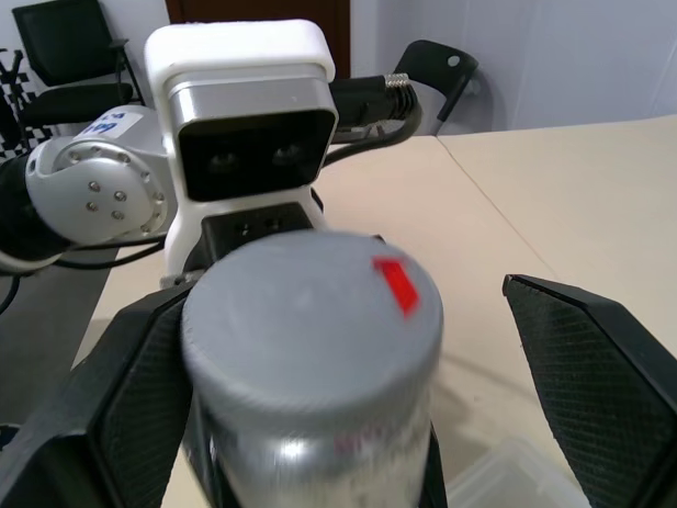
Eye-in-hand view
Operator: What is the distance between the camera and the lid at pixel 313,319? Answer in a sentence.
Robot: It's about 77 millimeters away.
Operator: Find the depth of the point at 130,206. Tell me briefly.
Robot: Close to 201 millimeters.
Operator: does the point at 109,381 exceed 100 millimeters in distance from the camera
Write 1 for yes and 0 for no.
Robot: 0
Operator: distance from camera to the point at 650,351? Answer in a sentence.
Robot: It's roughly 67 millimeters from the lens.
